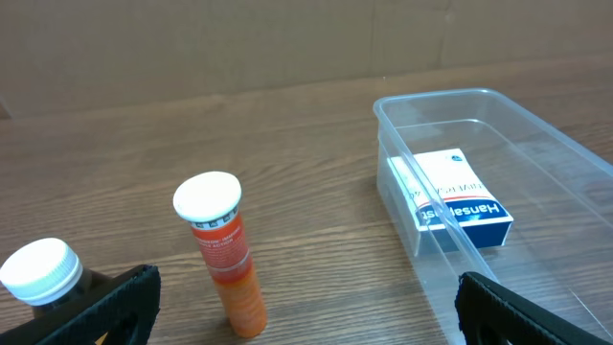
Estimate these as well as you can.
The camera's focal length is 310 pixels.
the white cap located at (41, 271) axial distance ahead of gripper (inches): 2
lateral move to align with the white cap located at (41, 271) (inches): left: 5
